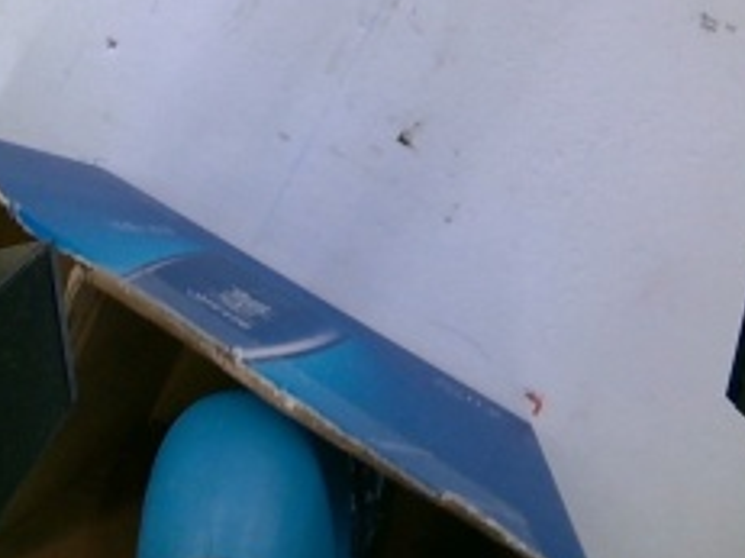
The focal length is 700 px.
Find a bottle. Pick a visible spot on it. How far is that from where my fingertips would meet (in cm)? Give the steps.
Where the fingertips would meet: at (398, 297), depth ≈ 11.4 cm
Bottle: at (240, 495), depth ≈ 16.7 cm
Ahead = object depth − fingertip depth = 16.7 − 11.4 = 5.3 cm
Right of the fingertips ≈ -3.3 cm
Down from the fingertips ≈ 5.1 cm
Total distance = √(ahead² + right² + down²) = √(5.3² + (-3.3)² + 5.1²) = 8.1 cm
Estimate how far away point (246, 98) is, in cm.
34.1
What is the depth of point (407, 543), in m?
0.324
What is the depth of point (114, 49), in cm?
35.0
